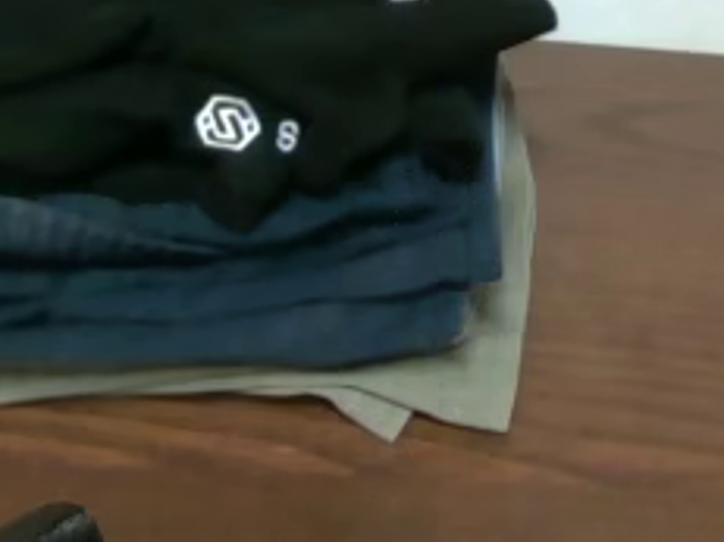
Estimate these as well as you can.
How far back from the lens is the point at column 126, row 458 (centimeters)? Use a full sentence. From the lens, the point at column 126, row 458 is about 34.2cm away.
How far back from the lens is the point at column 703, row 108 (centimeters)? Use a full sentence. From the lens, the point at column 703, row 108 is about 52.8cm away.
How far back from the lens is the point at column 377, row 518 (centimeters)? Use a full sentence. From the lens, the point at column 377, row 518 is about 31.7cm away.
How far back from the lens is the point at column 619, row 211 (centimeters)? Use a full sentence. From the lens, the point at column 619, row 211 is about 44.6cm away.
